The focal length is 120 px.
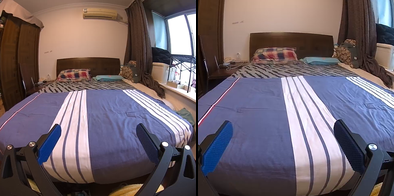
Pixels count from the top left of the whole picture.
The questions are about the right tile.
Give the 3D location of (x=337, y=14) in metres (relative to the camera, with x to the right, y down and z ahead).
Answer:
(0.836, -1.553, 1.874)

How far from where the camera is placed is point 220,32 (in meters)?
1.691

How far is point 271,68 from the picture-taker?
1.486 m

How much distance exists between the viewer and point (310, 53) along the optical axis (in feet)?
6.780

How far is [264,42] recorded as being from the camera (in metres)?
1.900

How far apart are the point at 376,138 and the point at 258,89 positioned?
73.7 centimetres

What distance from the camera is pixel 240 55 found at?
1.981 meters

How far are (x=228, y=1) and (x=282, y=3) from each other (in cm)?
104.3

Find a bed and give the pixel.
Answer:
(253,113)

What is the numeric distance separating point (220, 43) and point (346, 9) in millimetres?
2406

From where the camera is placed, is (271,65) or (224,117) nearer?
(224,117)

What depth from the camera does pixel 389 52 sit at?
1166 millimetres

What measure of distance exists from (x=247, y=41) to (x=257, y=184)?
2.171m

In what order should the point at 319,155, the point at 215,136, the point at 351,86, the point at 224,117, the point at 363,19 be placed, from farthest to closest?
the point at 363,19 > the point at 351,86 > the point at 224,117 > the point at 319,155 > the point at 215,136

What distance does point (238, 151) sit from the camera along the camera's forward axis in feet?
1.094

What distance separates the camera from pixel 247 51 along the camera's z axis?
196.5 centimetres

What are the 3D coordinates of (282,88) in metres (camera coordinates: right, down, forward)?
(-0.089, -0.061, 0.839)

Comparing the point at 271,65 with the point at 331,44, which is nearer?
the point at 271,65
